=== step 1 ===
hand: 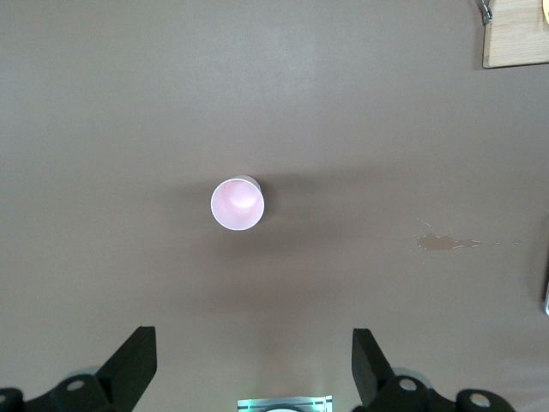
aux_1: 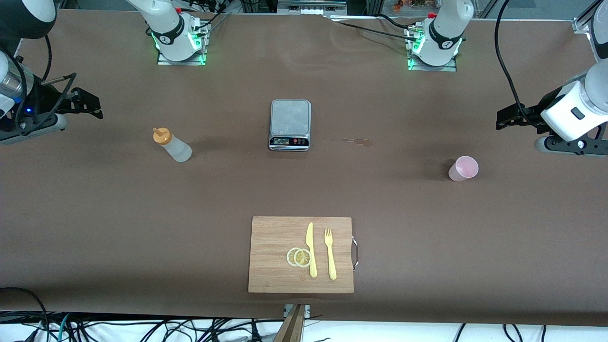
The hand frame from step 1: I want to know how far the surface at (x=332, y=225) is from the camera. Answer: 57.0 cm
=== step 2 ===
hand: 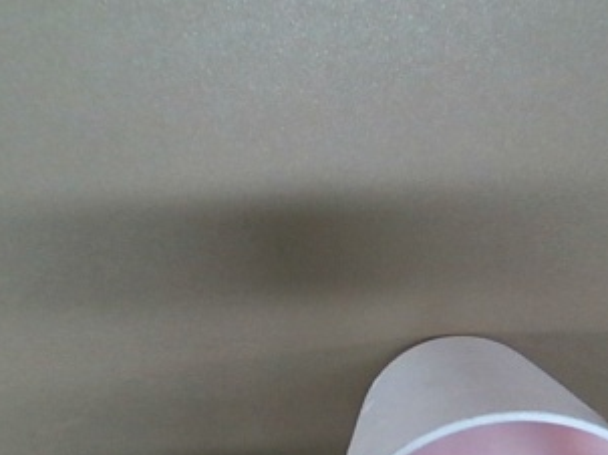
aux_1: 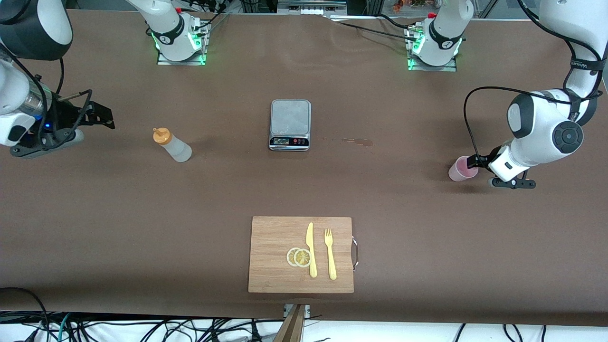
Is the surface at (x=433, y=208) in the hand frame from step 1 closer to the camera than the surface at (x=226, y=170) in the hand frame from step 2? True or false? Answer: false
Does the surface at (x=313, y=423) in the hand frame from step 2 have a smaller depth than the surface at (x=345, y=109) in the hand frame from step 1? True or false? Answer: true
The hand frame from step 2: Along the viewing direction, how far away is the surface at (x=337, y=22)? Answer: 20.6 cm
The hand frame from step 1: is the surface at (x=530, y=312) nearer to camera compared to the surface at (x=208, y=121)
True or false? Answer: false
